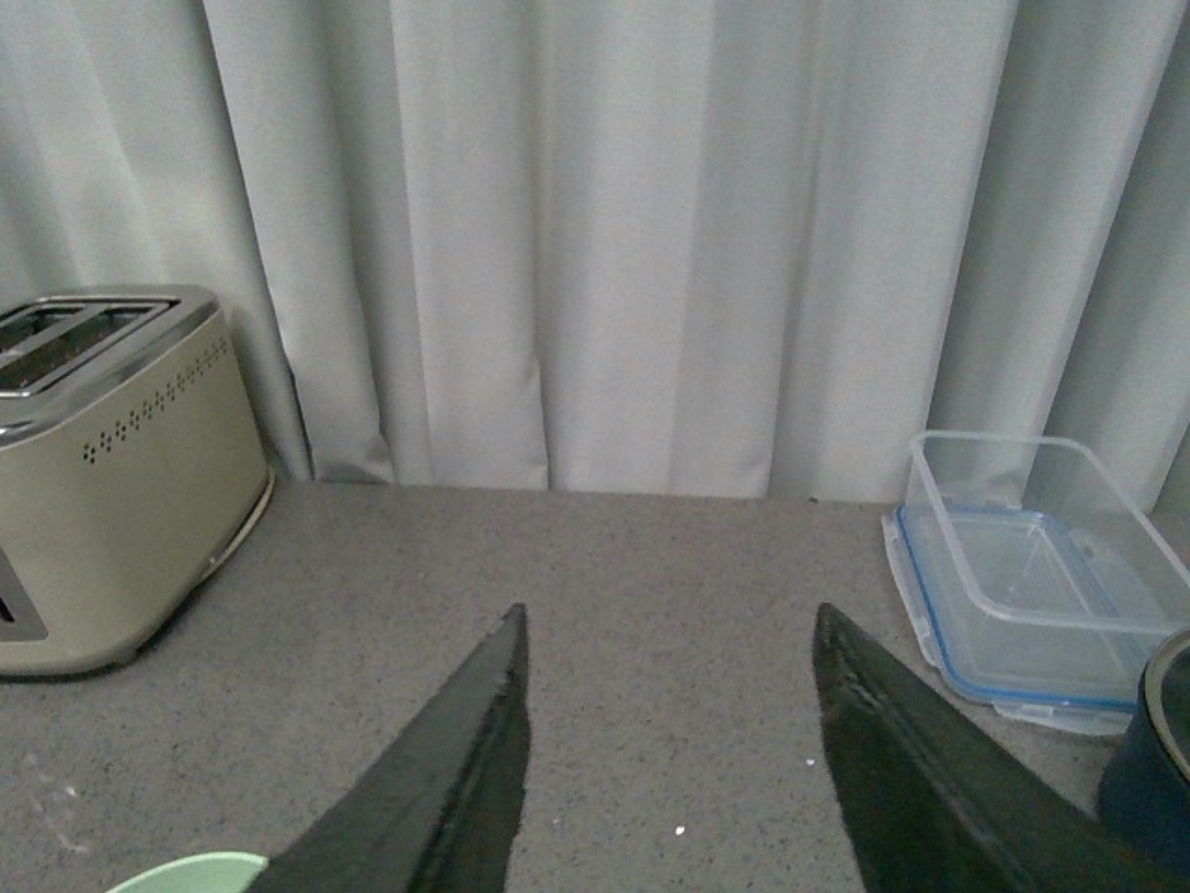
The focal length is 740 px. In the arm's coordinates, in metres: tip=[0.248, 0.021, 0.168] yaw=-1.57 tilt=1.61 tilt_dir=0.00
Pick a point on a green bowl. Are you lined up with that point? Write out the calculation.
Green bowl: at (229, 866)
Going straight down, the gripper lands: below the image
Gap right in the image ≈ -0.151 m
Gap up in the image ≈ 0.094 m
Image right, in the arm's axes = (cos(yaw), sin(yaw)) = (cos(-1.57), sin(-1.57)) = (0.001, -1.000)
Image up, in the arm's axes = (-sin(yaw), cos(yaw)) = (1.000, 0.001)
Move = gap right × image right + gap up × image up = -0.151 × (0.001, -1.000) + 0.094 × (1.000, 0.001) = (0.094, 0.151) m
Goal = tip + move = (0.248, 0.021) + (0.094, 0.151) = (0.342, 0.172) m
Distance to move = √(0.094² + 0.151²) = 0.178 m
Lined up (within 0.02 m)? 0.178 ≥ 0.02, so no
